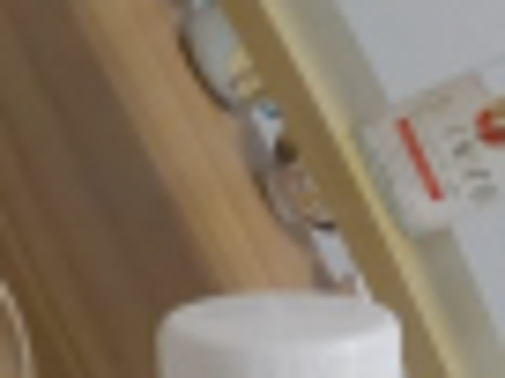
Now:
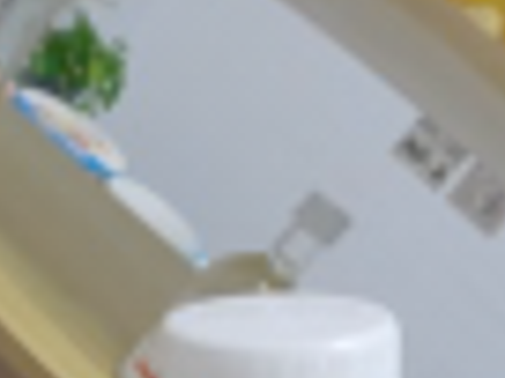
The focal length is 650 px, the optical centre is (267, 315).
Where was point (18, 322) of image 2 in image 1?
[266, 11]
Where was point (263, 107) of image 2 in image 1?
out of view
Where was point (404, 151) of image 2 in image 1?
hidden
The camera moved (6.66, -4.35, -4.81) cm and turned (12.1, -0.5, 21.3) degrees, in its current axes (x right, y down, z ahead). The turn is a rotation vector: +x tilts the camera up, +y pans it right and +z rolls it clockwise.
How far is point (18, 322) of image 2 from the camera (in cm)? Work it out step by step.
Match in image 1: (266, 11)
Lens distortion: too large to triangulate
Depth by eye ≈ 22.0 cm
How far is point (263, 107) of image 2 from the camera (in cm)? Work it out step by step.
Match in image 1: out of view, so can't triangulate
Depth by eye ≈ 199.7 cm
